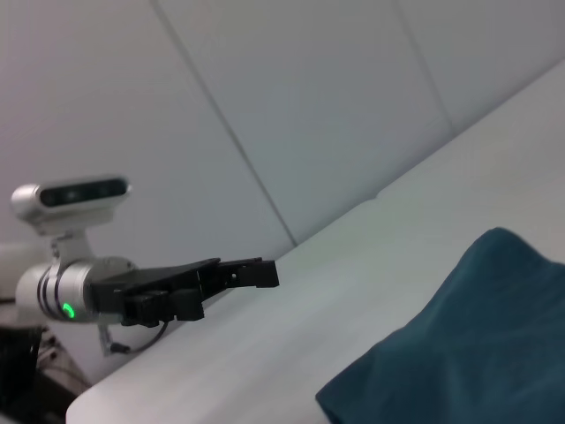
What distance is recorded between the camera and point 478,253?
1.834 feet

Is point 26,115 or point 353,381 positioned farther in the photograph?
point 26,115

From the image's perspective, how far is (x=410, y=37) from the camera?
96.9 centimetres

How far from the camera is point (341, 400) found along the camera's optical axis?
0.47m

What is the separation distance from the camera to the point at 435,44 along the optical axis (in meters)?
0.99

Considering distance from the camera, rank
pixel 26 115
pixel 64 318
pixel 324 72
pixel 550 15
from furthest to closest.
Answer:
pixel 550 15, pixel 324 72, pixel 26 115, pixel 64 318

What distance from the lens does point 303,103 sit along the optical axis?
91.2cm

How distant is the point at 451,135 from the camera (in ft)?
3.37

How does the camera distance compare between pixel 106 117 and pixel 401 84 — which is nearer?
pixel 106 117

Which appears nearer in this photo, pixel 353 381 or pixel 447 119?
pixel 353 381

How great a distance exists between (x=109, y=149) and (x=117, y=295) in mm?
448

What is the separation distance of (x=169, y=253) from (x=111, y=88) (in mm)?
268

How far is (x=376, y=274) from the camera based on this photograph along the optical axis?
669 millimetres

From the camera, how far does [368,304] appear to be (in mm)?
611

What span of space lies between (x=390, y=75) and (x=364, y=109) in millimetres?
79

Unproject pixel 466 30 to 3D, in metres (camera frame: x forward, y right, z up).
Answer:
(1.009, 0.335, 0.344)

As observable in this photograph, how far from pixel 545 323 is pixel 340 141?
571mm

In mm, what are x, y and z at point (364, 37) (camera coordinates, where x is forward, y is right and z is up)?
(937, 134, 308)

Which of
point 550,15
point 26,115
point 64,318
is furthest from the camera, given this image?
point 550,15

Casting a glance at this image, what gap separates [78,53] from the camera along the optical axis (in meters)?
0.78

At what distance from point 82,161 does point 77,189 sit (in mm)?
365

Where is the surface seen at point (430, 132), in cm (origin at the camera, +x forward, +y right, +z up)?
(100.9, 26.9, 15.5)

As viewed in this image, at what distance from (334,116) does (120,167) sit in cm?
36.9
